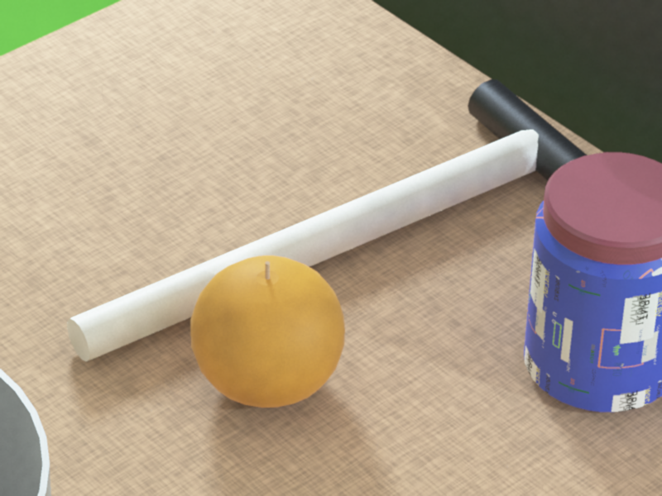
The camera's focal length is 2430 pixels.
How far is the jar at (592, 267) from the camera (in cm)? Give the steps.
Actual size ≈ 13.5 cm
Endpoints: (592, 154), (592, 410)
Apparent size = 410 − 154 = 256 px
Depth = focal length × actual size ÷ apparent size = 2430 × 13.5 ÷ 256 = 128.1 cm
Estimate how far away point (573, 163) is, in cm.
125.3
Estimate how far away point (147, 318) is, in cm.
130.6
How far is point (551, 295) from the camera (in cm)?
124.4
